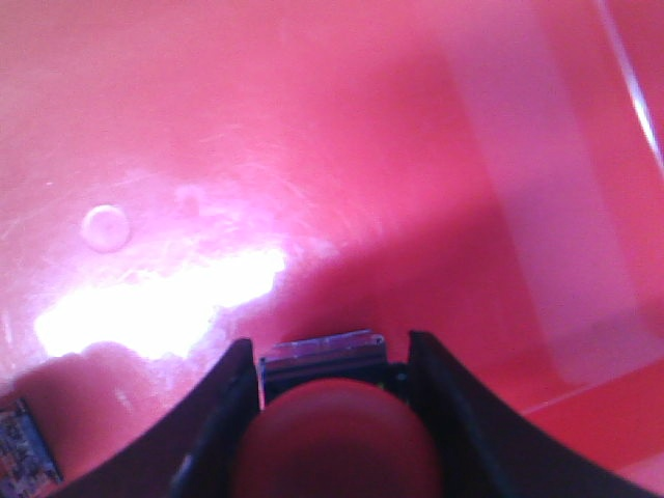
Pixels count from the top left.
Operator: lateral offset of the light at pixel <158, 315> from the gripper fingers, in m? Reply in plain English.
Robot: The sideways correction needed to align the end effector with the light at pixel <158, 315> is 0.060 metres to the left.
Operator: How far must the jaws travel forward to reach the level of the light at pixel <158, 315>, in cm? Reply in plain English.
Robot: Counting only the direction the gripper points, the light at pixel <158, 315> is ahead of the jaw tips by 5.2 centimetres.
